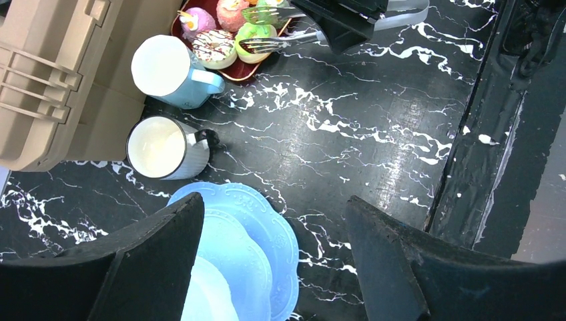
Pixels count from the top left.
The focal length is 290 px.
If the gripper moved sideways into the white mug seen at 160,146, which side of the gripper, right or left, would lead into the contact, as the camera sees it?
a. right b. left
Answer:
b
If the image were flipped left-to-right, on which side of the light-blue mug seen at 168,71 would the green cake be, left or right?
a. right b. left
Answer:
b
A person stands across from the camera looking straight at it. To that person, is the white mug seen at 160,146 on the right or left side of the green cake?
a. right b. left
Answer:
a
